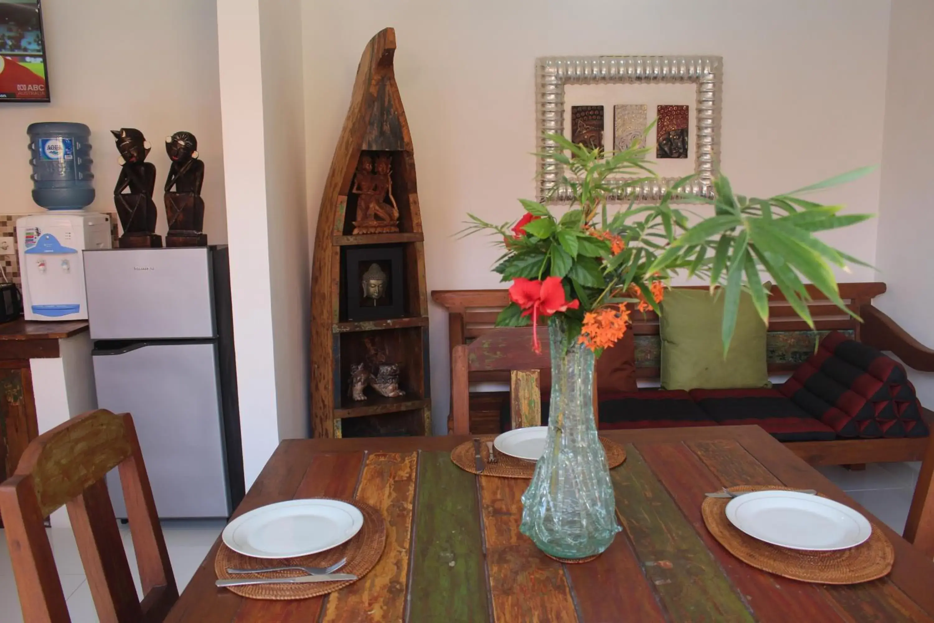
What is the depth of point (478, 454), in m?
1.729
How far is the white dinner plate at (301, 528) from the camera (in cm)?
139.9
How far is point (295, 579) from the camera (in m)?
1.234
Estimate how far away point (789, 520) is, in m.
1.399
